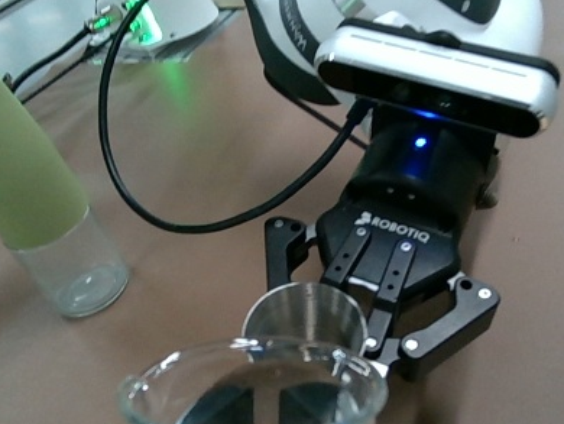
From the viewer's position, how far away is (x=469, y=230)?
45.9 centimetres

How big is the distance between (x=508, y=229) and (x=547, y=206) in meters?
0.04

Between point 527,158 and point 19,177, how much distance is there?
1.409ft

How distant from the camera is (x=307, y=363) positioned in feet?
0.53

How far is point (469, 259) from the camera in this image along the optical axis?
436mm

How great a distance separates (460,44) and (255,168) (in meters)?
0.36

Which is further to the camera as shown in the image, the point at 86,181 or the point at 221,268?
the point at 86,181

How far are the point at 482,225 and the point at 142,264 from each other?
306 millimetres

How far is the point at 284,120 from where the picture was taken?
66.4 cm

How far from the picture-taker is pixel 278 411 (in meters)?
0.15

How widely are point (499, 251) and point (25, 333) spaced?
405mm

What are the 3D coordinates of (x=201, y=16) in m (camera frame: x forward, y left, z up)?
(0.929, 0.130, 0.318)

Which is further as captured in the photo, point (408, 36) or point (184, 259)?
point (184, 259)

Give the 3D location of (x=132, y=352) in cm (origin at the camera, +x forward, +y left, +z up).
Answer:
(44.6, 11.8, -11.1)

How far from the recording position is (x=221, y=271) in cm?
49.3

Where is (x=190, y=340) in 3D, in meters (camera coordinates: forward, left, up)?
(0.441, 0.072, -0.101)

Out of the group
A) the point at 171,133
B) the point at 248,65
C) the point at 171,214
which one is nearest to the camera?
the point at 171,214

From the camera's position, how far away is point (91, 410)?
1.358 feet

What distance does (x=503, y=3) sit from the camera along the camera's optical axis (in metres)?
0.32

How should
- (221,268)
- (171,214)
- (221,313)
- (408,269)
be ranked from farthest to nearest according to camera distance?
(171,214)
(221,268)
(221,313)
(408,269)

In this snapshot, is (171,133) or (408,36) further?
(171,133)

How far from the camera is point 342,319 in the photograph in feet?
0.77

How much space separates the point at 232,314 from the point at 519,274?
0.743 feet
